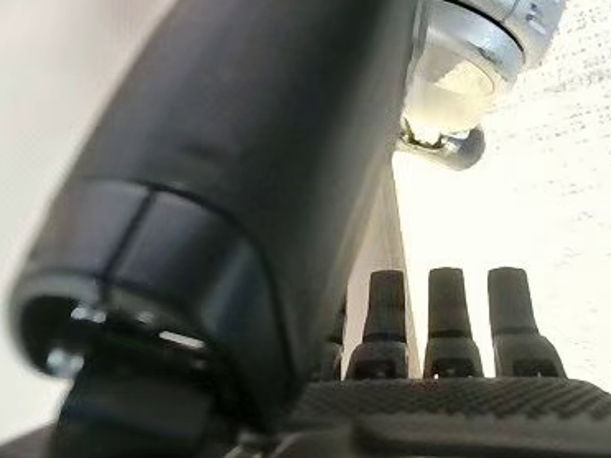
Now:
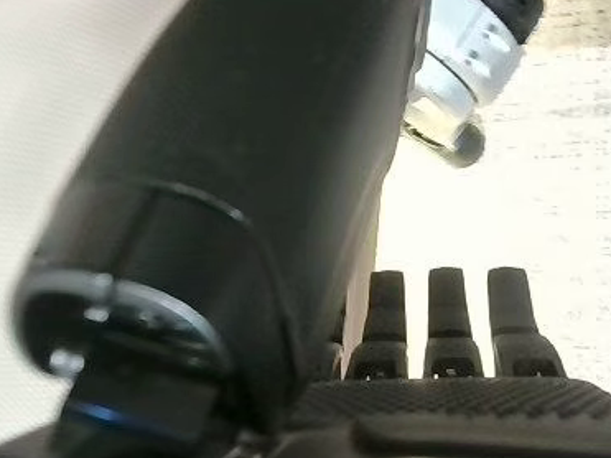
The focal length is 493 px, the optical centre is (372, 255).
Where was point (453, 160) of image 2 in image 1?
[454, 163]
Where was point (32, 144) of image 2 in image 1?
[14, 216]
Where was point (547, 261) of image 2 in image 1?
[573, 240]
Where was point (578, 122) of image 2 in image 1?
[575, 94]
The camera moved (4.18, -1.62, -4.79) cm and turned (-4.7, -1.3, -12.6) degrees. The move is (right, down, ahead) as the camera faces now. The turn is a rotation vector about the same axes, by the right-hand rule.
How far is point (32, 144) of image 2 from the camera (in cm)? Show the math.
In image 1: (14, 216)
Lens distortion: small
Without the rotation = (14, 216) rotated by (4.7, 1.3, 12.6) degrees = (47, 100)
Disparity in y = 100 - 144 = -44 px
Pixels from centre = 100 - 255 = -155 px
Depth = (focal length × move down - pixels from centre × move ahead) / disparity = (493 × (-1.62) - (-155) × (-4.79)) / (-44) = (-798.66 - 742.45) / (-44) = -1541.11 / (-44) = 35.0 cm
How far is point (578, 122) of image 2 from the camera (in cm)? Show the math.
In image 1: (575, 94)
Lens distortion: small
Without the rotation = (575, 94) rotated by (4.7, 1.3, 12.6) degrees = (630, 98)
Disparity in x = 630 - 578 = 52 px
Pixels from centre = 630 - 372 = 258 px
Depth = (focal length × move right - pixels from centre × move ahead) / disparity = (493 × 4.18 - 258 × (-4.79)) / 52 = (2060.74 - (-1235.82)) / 52 = 3296.56 / 52 = 63.4 cm
